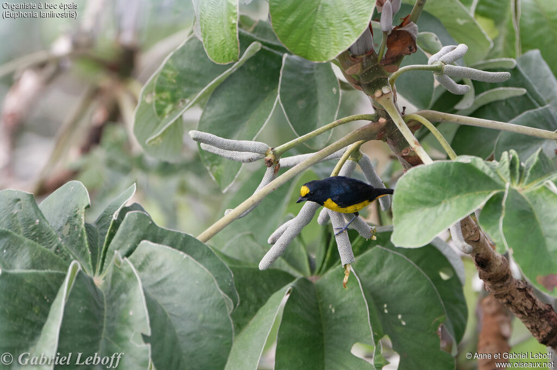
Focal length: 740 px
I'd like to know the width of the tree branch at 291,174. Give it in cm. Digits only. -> 0.8
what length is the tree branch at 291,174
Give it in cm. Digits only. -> 24.0
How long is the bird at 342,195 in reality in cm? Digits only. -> 10.3
